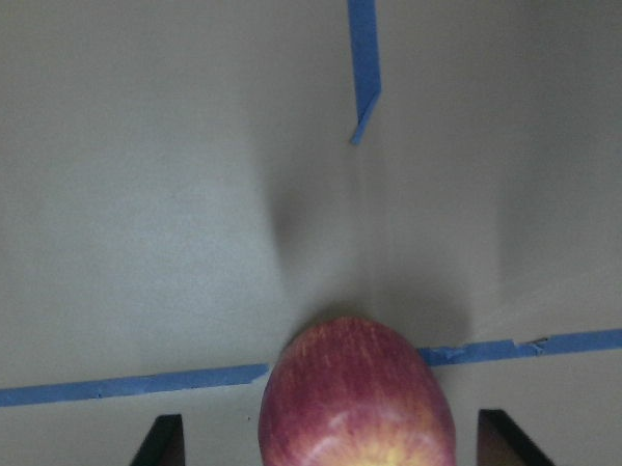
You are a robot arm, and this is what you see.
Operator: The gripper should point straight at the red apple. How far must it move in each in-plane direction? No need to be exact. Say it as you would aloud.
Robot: right by one centimetre / down by zero centimetres
